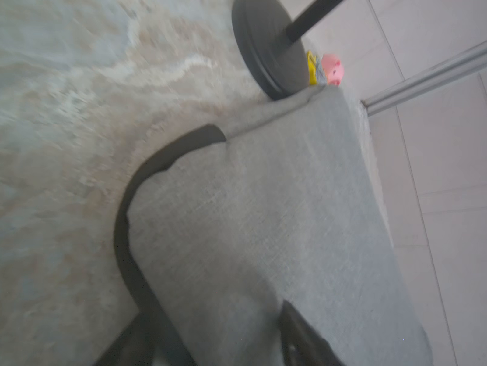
**Question:** How far from the tips of my gripper is the pink mouse near column 332, row 66?
**Answer:** about 32.1 cm

